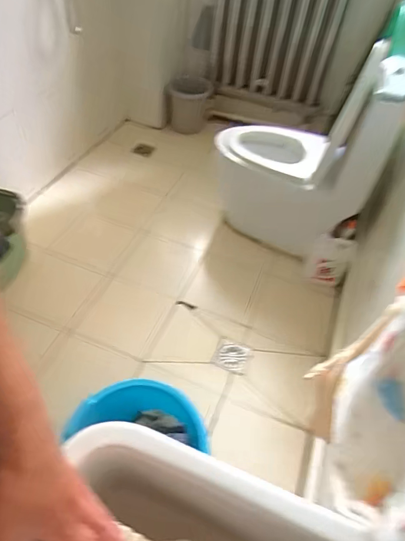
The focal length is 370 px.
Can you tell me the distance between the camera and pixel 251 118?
228.0 cm

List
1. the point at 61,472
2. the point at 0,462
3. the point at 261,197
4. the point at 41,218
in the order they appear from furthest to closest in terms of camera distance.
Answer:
the point at 41,218, the point at 261,197, the point at 61,472, the point at 0,462

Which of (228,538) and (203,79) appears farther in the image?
(203,79)

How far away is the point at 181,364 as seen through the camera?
131.6 centimetres

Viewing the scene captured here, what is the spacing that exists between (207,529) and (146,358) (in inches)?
33.98

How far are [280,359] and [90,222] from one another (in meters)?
1.11

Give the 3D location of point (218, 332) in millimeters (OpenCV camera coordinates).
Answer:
(62, 234, 1416)

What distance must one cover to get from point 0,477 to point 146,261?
4.917 feet

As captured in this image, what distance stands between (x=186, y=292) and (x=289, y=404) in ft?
1.88

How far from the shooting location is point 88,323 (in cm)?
137.6

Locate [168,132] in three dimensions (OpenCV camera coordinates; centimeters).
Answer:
(-20.2, -82.3, 221.6)

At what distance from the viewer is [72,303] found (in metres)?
1.42

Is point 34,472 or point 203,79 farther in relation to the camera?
point 203,79

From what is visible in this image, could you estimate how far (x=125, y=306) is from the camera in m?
1.44

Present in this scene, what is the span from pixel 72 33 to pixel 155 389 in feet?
4.91

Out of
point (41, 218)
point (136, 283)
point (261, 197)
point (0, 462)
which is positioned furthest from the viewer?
point (41, 218)

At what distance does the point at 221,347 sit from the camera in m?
1.38

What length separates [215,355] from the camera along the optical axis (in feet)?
4.43

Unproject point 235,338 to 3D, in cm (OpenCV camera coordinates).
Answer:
(12.3, 25.6, 140.0)

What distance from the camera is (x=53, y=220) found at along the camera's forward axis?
6.049ft

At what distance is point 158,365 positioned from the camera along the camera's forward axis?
131.7 cm

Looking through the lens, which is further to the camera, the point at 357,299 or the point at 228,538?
the point at 357,299

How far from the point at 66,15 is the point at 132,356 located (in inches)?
54.00
